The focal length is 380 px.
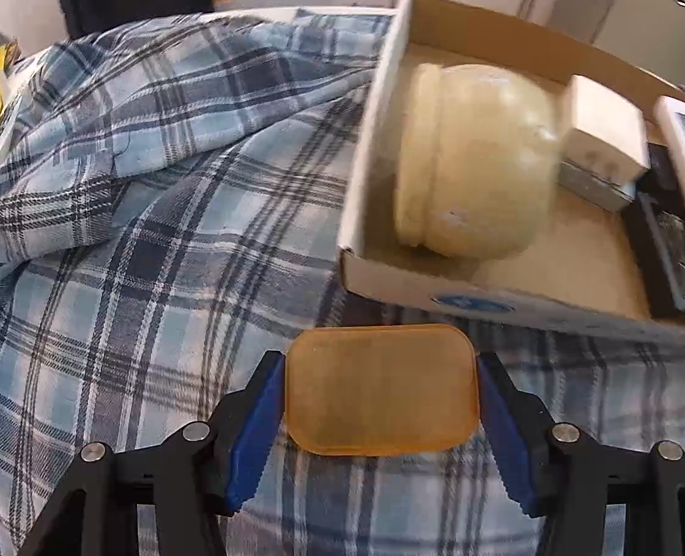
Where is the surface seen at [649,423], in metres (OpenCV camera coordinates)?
(0.142, 0.072, 0.124)

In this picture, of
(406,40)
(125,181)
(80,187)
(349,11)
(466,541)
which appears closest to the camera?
(466,541)

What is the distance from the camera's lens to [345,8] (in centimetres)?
24.3

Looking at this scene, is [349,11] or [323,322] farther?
[349,11]

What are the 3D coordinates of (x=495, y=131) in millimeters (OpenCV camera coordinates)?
(41, -40, 91)

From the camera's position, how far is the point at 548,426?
0.238ft

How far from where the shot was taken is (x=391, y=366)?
111 millimetres

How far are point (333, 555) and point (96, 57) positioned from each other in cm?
33.9

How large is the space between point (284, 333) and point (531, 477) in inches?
4.07

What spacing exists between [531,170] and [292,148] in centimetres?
11.9

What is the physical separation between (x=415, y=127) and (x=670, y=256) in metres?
0.155

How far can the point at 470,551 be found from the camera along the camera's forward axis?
0.359 ft

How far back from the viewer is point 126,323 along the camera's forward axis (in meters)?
0.144

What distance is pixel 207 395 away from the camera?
0.134 metres

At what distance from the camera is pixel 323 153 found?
7.02 inches

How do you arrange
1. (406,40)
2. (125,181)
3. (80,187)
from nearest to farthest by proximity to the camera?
(80,187) → (125,181) → (406,40)

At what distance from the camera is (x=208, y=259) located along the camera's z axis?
0.508 ft

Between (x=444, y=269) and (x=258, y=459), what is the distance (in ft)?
0.339

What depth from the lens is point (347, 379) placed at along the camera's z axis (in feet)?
0.358

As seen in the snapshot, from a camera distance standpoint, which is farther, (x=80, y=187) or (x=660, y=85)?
(x=660, y=85)

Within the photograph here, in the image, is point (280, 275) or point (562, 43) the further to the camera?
point (562, 43)

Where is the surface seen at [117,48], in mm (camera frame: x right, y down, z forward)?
(-178, -169, 209)

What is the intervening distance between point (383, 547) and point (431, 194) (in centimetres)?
12.5
